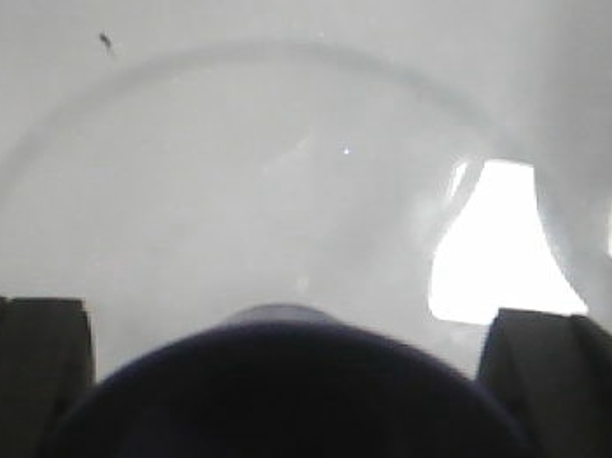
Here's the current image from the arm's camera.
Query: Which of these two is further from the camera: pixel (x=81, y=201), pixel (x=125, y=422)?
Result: pixel (x=81, y=201)
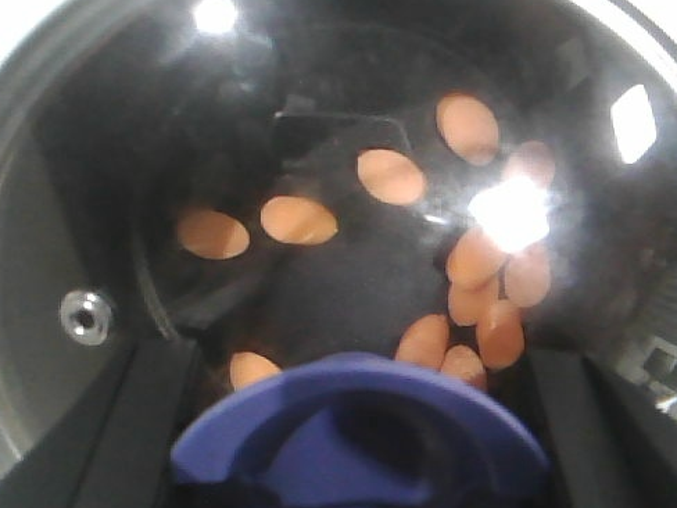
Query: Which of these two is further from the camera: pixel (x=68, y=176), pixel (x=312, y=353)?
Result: pixel (x=312, y=353)
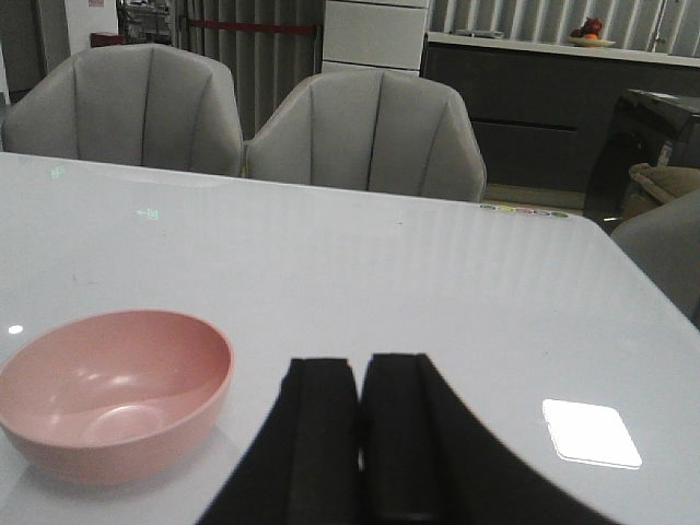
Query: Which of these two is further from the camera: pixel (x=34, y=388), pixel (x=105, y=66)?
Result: pixel (x=105, y=66)
